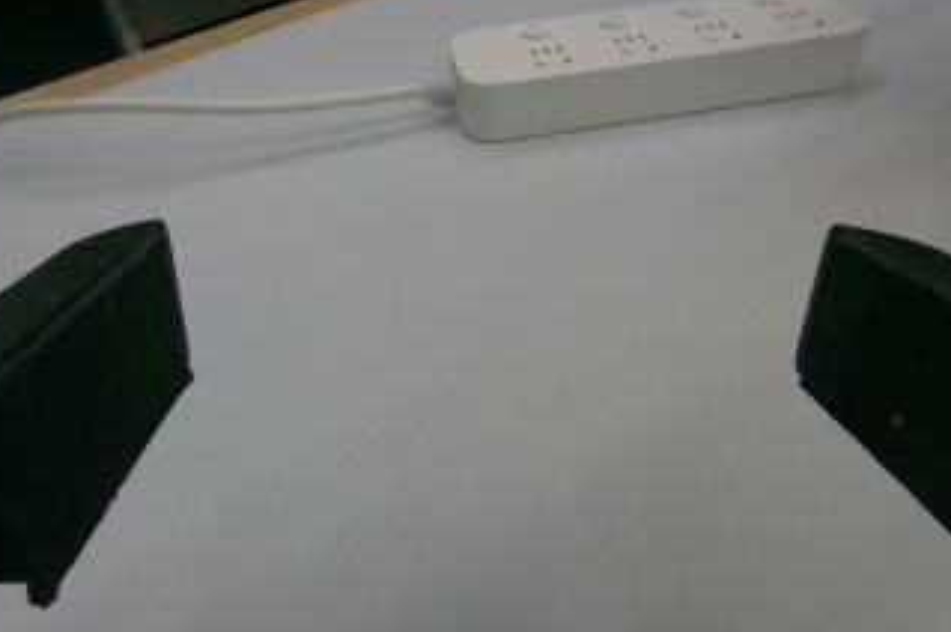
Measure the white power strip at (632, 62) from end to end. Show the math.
Actual span ≈ 19.6 cm
Opposite edges: (457, 89), (867, 28)
Span in the image = √((867 − 457)² + (89 − 28)²) = 415 px
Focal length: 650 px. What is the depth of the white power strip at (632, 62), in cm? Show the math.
Depth = focal length × actual span ÷ span in the image = 650 × 19.6 ÷ 415 = 30.7 cm
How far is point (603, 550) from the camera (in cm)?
16.5
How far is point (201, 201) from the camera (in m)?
0.307
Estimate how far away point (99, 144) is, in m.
0.363
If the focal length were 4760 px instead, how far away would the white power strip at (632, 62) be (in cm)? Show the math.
Depth = focal length × actual span ÷ span in the image = 4760 × 19.6 ÷ 415 = 224.8 cm
